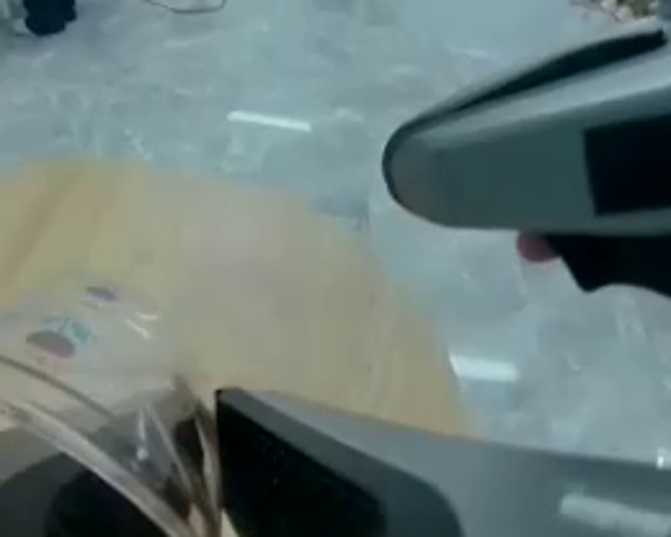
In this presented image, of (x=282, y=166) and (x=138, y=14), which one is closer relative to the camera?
(x=282, y=166)

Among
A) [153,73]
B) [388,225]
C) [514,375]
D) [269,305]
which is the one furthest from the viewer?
[153,73]

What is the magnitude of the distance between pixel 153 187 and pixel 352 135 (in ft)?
2.951

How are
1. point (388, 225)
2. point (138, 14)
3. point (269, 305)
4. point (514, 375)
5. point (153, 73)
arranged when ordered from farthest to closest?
1. point (138, 14)
2. point (153, 73)
3. point (388, 225)
4. point (514, 375)
5. point (269, 305)

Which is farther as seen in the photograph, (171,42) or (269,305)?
(171,42)

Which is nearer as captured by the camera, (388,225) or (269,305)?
(269,305)

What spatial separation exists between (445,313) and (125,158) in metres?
0.833

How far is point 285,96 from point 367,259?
100.4 centimetres

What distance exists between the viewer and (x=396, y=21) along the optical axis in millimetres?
1691

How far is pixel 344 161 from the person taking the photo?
3.427 feet

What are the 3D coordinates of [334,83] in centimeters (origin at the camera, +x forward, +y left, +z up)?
(125.5, -2.2, 61.6)

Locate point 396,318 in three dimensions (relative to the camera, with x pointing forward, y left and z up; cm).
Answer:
(29.8, -4.4, -3.6)

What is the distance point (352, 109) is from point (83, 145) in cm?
82.0

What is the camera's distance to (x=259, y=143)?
1.003 metres

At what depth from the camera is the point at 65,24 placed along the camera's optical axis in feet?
3.792

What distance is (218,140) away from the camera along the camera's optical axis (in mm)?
974

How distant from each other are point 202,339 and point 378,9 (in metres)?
2.047

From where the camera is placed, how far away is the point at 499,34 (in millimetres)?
1605

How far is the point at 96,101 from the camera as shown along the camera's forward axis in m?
0.945

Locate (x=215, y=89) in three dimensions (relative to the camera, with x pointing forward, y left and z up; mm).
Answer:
(1102, 354, 566)

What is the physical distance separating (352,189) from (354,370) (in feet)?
2.524

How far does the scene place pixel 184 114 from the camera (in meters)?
0.998

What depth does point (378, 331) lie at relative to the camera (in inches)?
11.34
